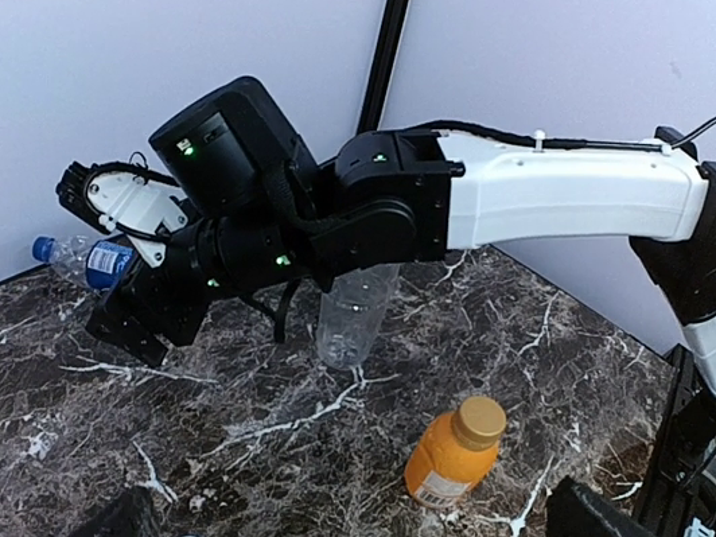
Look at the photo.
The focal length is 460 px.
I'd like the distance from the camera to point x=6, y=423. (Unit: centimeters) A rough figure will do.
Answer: 33 cm
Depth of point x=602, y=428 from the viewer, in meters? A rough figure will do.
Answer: 0.48 m
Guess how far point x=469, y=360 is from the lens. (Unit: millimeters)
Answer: 540 mm
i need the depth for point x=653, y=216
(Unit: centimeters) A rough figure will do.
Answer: 25 cm
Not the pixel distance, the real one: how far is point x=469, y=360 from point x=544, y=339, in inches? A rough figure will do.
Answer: 5 in
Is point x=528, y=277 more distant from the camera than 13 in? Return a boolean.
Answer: true
